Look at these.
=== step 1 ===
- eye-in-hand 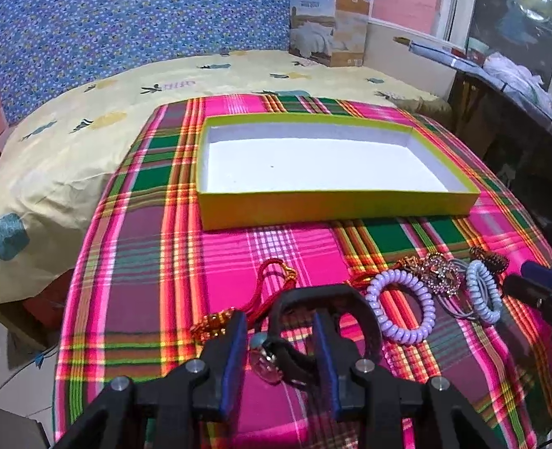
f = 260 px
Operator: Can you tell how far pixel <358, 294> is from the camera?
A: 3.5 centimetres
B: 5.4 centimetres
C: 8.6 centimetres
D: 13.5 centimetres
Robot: D
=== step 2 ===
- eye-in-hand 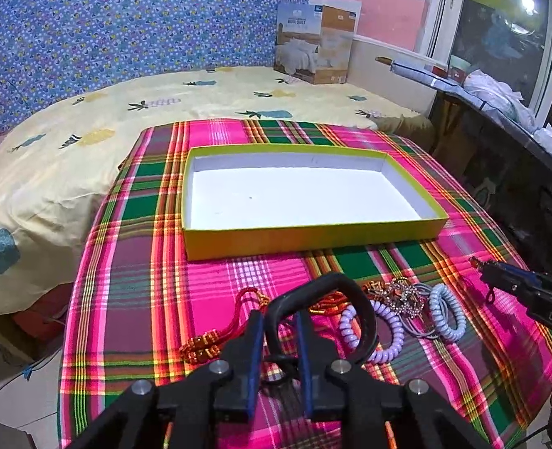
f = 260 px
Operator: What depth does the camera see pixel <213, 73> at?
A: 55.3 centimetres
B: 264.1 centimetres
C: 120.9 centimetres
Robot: C
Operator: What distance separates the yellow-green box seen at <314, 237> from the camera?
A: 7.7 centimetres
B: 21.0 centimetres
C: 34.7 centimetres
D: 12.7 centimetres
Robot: B
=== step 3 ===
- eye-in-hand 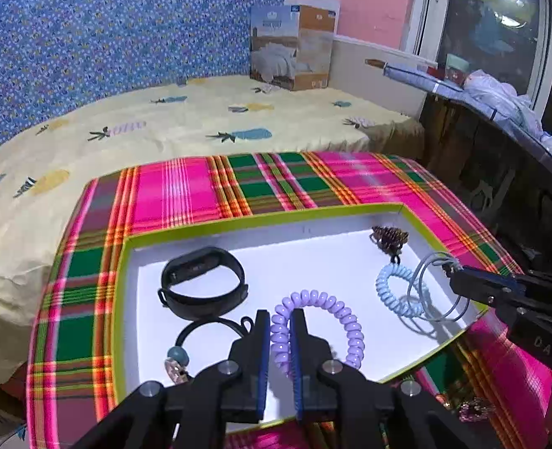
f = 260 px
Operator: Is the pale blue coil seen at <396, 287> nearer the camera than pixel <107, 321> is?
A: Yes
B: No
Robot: B
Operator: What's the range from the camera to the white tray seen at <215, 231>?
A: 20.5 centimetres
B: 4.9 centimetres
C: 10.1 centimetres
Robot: A
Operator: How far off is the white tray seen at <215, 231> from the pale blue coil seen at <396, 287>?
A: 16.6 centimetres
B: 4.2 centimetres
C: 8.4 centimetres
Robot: A
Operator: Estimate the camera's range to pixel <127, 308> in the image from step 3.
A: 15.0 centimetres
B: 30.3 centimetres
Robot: A
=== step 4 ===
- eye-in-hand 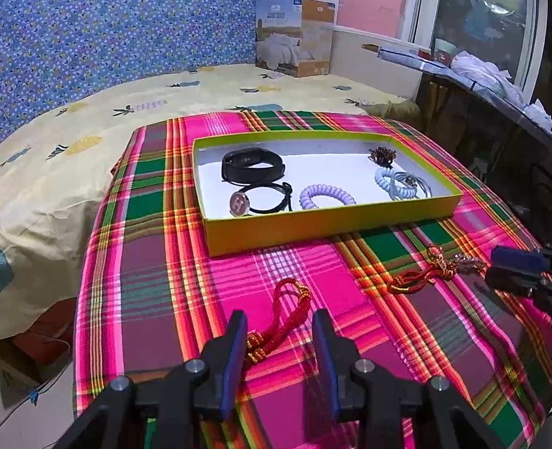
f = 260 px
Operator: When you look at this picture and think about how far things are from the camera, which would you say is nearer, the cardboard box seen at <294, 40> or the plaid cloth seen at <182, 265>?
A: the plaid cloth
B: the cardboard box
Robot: A
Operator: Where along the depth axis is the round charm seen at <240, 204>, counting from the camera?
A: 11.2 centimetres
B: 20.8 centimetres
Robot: B
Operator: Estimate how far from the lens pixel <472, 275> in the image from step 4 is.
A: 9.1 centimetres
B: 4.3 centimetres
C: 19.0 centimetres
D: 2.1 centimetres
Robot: C
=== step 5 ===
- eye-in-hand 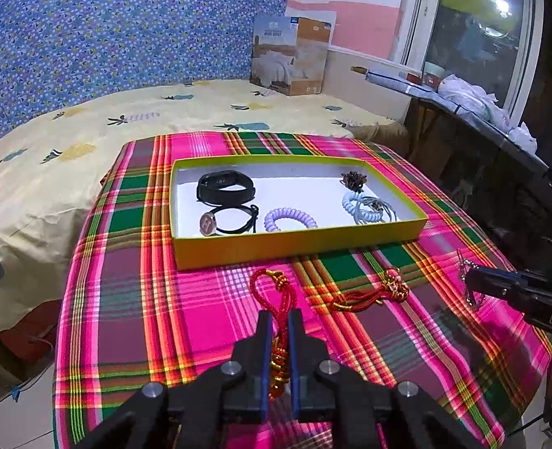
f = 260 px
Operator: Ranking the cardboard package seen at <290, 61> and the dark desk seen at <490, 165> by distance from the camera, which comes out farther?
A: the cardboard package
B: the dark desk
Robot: A
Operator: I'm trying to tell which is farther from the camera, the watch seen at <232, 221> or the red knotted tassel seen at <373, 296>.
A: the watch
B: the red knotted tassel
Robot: A
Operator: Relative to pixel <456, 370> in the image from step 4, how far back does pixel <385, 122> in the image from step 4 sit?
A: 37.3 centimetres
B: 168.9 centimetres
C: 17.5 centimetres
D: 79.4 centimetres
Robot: A
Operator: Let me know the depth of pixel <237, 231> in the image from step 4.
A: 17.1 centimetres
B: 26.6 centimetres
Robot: A
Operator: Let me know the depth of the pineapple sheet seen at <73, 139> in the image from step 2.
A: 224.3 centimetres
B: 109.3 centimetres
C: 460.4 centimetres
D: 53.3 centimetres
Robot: D
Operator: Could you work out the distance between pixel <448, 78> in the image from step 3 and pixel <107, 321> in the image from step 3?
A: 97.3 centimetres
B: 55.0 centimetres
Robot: A
